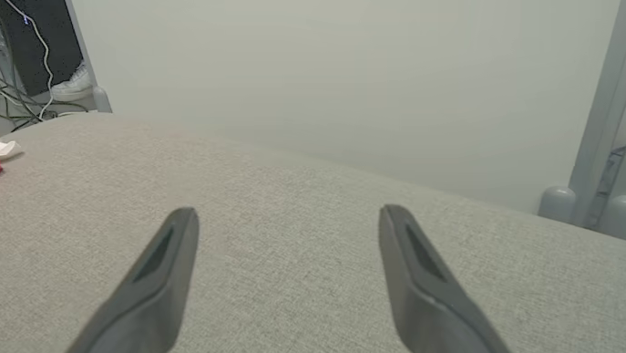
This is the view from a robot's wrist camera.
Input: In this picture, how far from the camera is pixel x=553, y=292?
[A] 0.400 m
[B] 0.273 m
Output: B
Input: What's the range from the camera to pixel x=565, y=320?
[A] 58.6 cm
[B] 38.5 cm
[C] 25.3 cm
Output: C
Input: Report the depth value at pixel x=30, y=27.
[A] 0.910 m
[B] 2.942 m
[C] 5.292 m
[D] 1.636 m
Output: D
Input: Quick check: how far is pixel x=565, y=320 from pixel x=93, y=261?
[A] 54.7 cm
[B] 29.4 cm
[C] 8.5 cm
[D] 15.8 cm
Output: B
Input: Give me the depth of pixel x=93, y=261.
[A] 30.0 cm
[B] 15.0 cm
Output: A
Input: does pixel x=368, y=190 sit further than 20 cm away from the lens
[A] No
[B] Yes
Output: B
